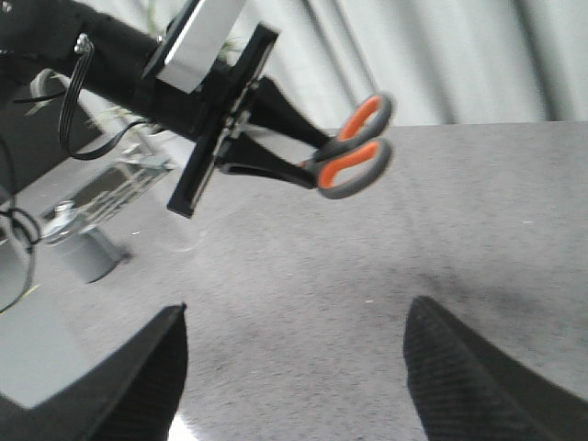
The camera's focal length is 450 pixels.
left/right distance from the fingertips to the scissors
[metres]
right: 0.045 m
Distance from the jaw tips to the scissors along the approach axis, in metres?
0.224 m
